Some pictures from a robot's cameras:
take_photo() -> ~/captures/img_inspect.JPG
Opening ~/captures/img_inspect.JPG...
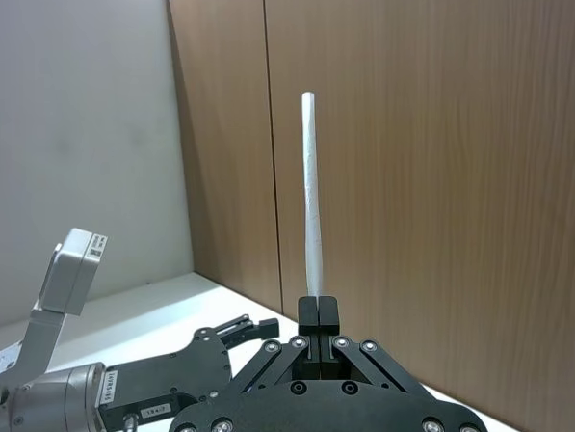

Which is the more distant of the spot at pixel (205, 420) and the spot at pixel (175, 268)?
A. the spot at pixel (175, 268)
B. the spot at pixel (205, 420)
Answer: A
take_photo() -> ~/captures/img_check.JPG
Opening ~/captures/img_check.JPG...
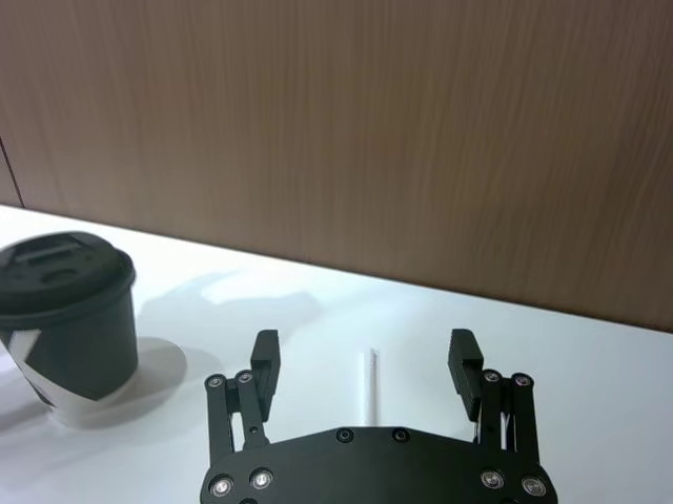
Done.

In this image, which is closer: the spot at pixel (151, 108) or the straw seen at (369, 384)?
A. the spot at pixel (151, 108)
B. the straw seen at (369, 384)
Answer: B
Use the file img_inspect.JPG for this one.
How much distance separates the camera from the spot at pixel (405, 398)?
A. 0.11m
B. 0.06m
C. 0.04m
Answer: A
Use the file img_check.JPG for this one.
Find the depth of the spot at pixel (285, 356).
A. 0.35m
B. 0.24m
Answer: A
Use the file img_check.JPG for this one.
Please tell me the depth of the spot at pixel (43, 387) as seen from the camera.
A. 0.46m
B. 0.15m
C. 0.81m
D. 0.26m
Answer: D
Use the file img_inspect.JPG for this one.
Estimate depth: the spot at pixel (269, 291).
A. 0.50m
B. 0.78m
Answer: B
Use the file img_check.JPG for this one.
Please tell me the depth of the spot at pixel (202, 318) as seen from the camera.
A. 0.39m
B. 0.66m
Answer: A
